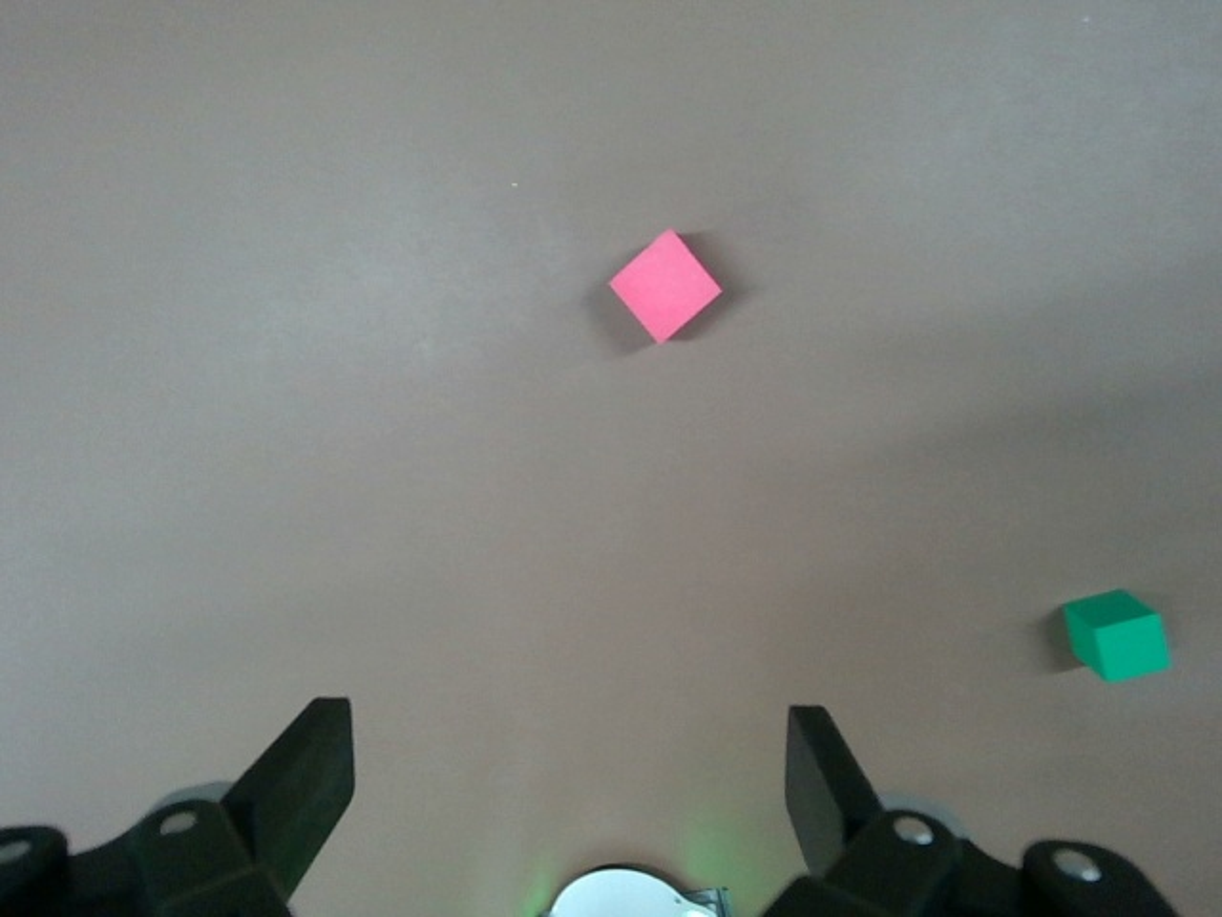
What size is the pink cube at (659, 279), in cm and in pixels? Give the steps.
Physical size: about 6.0 cm
Opposite edges: (639, 255), (692, 318)
Size in pixels = sqrt((692 - 639)^2 + (318 - 255)^2) = 82 px
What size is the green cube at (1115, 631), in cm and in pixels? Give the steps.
Physical size: about 6.8 cm
Opposite edges: (1106, 592), (1127, 677)
Size in pixels = sqrt((1127 - 1106)^2 + (677 - 592)^2) = 88 px
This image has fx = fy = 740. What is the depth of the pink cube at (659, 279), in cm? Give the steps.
Distance = focal length * physical size / size in pixels = 740 * 6.0 / 82 = 54.1 cm
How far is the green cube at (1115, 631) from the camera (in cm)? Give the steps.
Distance = focal length * physical size / size in pixels = 740 * 6.8 / 88 = 57.2 cm
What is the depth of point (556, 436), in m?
0.630
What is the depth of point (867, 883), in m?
0.092
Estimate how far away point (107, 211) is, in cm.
61.8
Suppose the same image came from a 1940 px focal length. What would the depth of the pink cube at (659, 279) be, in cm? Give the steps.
Distance = focal length * physical size / size in pixels = 1940 * 6.0 / 82 = 142.0 cm
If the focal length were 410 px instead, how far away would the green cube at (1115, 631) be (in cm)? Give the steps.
Distance = focal length * physical size / size in pixels = 410 * 6.8 / 88 = 31.7 cm
